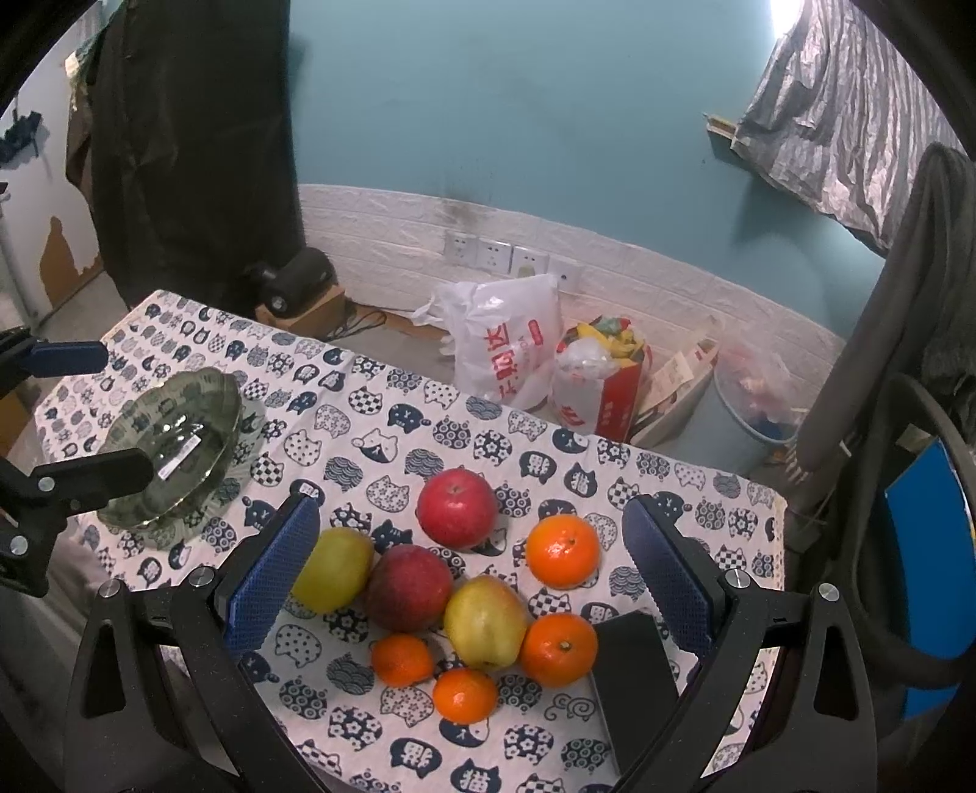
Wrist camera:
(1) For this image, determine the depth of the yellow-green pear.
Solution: roughly 232 mm
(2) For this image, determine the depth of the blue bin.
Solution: roughly 561 mm
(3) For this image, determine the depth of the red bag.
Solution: roughly 661 mm
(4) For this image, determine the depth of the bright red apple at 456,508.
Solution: roughly 298 mm
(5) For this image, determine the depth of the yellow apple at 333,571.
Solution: roughly 249 mm
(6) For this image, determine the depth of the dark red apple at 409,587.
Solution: roughly 246 mm
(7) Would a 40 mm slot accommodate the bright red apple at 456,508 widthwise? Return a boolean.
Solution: false
